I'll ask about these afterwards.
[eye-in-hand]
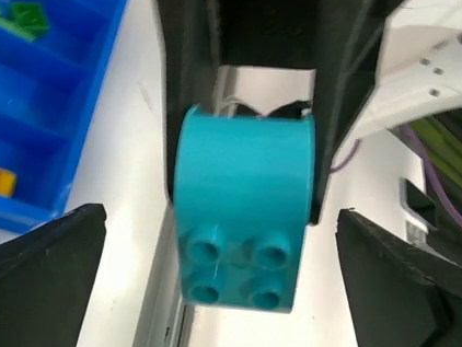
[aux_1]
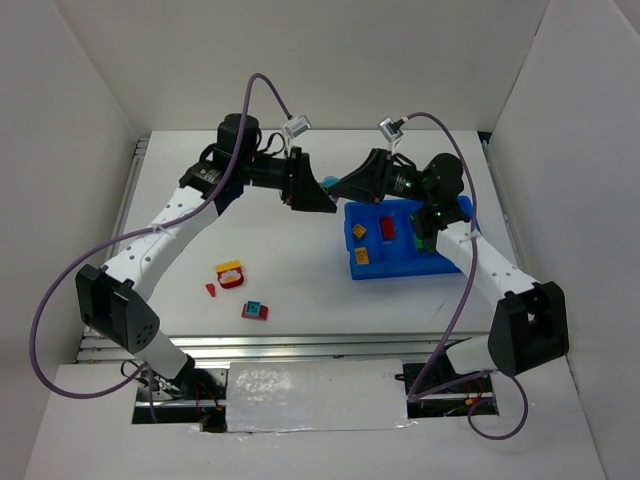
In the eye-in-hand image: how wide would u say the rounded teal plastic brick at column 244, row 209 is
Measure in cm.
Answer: 3.3
